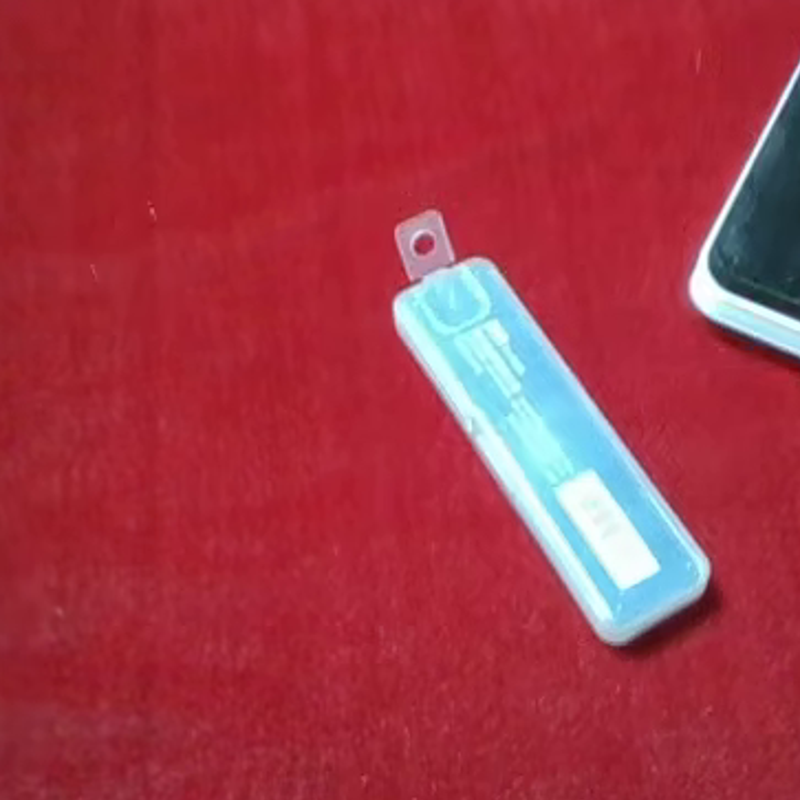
How far are the pincers' tips from the white rectangular case located at (549,455)?
[a] 21.8 inches
[b] 45.7 inches
[c] 10.4 inches
[d] 95.6 inches
[c] 10.4 inches
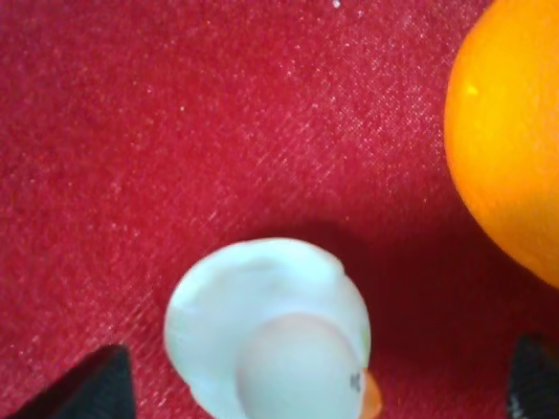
How far are the pincers' tips from the orange located at (536,143)?
[a] 4.7 inches
[b] 2.5 inches
[c] 9.1 inches
[b] 2.5 inches
